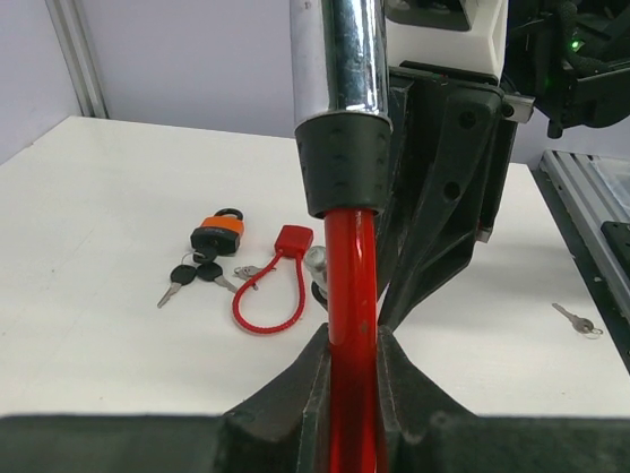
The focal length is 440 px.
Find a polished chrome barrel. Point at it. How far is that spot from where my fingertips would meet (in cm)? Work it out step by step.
Where the fingertips would meet: pixel (353, 332), depth: about 14.9 cm
Polished chrome barrel: pixel (337, 34), depth: about 9.4 cm
Forward = object depth - fingertip depth = 9.4 - 14.9 = -5.5 cm
Right of the fingertips: about -0.2 cm
Down from the fingertips: about -7.1 cm
Total distance = sqrt(forward^2 + right^2 + down^2) = sqrt((-5.5)^2 + (-0.2)^2 + (-7.1)^2) = 9.0 cm
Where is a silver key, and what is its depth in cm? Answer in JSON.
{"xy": [581, 325], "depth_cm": 42.0}
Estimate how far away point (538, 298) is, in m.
0.444
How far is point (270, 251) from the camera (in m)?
0.460
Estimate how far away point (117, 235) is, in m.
0.456
